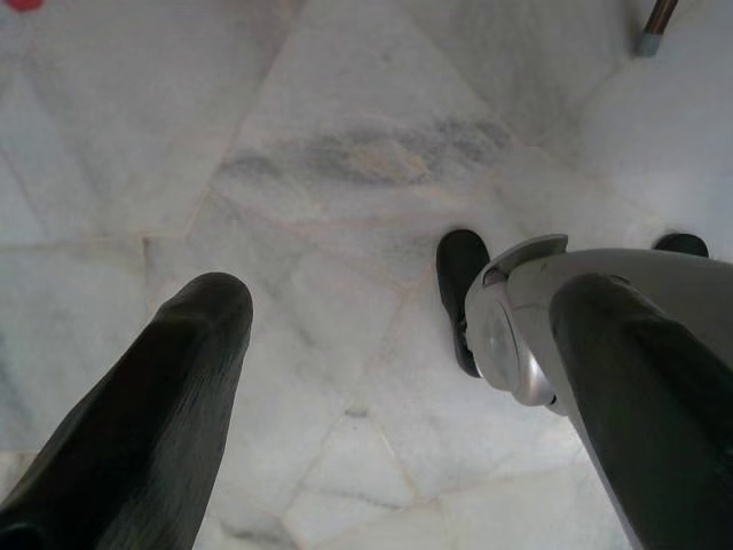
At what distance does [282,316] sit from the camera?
0.62 meters

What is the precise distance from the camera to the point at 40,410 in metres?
0.67

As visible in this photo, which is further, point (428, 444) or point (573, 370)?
point (428, 444)

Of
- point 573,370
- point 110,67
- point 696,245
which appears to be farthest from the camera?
point 110,67

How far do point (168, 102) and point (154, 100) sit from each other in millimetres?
22

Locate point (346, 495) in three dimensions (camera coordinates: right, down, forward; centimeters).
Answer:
(-3.3, 30.5, 63.9)

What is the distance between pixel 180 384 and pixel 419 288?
1.794ft

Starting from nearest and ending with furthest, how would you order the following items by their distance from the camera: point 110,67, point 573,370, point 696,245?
point 573,370, point 696,245, point 110,67

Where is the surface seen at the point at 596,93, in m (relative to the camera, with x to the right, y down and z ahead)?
(0.278, -0.224, 0.565)

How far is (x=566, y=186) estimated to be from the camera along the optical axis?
1.891ft

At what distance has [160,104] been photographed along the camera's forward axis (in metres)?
0.61

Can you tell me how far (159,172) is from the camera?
61.9 cm

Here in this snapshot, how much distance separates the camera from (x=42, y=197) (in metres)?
0.64

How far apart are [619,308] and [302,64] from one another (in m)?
0.59

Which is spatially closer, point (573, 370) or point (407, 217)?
point (573, 370)

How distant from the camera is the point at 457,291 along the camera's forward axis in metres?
0.56

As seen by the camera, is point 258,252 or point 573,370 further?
point 258,252

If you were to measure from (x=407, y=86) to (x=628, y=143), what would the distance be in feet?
0.93

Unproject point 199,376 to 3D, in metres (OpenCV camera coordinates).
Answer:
(-0.026, 0.015, 0.070)

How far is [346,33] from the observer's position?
585mm

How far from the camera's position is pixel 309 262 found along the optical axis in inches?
24.08

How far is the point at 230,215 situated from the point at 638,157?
52.3cm

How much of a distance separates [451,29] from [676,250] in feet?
1.27
